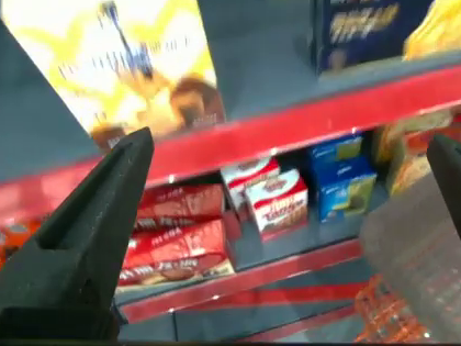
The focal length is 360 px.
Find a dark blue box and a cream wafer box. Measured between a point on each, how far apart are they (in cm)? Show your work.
Dark blue box: pixel (413, 10), depth ≈ 31.5 cm
Cream wafer box: pixel (115, 48), depth ≈ 24.0 cm
Offset across the image ≈ 23.7 cm
Depth offset = 31.5 - 24.0 = 7.5 cm
Distance = √(offset across the image² + depth offset²) = √(23.7² + 7.5²) = 24.9 cm
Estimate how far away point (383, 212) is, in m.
0.34
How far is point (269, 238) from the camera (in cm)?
67.6
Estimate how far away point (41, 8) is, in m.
0.21
